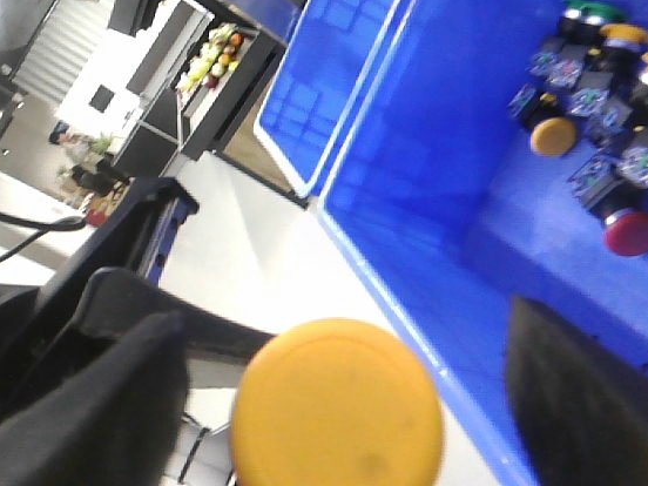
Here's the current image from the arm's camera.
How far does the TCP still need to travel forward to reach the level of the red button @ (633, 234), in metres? approximately 0.268 metres
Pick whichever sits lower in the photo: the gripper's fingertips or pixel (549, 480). pixel (549, 480)
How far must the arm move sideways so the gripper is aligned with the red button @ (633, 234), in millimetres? 208 millimetres right
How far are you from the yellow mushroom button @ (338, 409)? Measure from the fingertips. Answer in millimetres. approximately 16 millimetres
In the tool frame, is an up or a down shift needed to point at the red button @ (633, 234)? down
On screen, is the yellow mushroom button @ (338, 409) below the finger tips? yes
